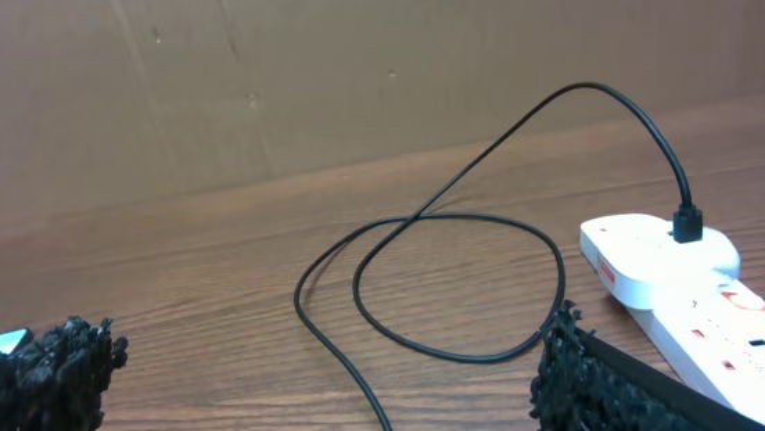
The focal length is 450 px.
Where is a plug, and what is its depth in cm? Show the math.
Pixel: (688, 215)
Endpoints: (687, 205), (687, 241)
Span in the image = 241 − 205 = 36 px
Real span ≈ 2.3 cm
Distance from the camera = focal length × real span / span in the image = 450 × 2.3 / 36 = 28.8 cm
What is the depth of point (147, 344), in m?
0.397
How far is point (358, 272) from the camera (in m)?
0.416
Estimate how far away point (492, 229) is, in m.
0.432
